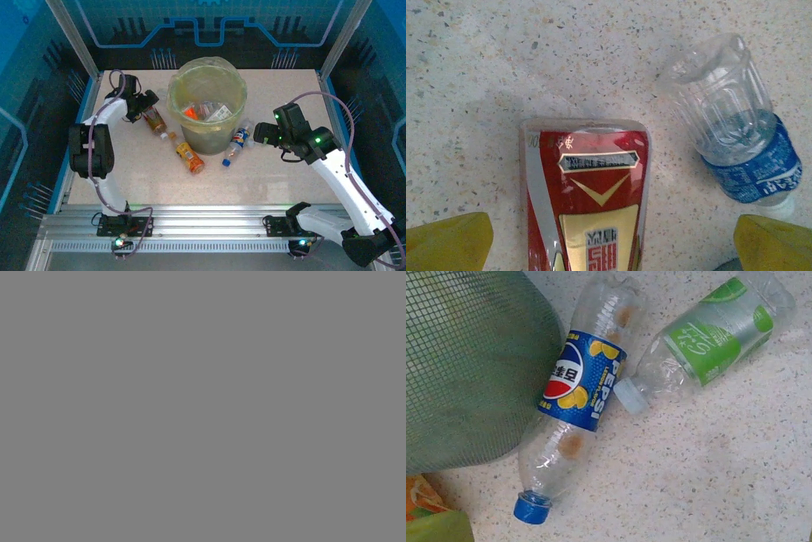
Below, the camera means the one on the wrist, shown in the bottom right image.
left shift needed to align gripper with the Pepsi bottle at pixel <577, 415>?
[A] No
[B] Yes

B

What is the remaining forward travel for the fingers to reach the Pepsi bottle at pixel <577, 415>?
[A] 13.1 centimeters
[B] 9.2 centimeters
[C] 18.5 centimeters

C

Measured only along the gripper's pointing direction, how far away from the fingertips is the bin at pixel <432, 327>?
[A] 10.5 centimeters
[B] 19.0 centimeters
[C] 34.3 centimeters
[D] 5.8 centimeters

A

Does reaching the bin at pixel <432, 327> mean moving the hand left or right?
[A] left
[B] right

A

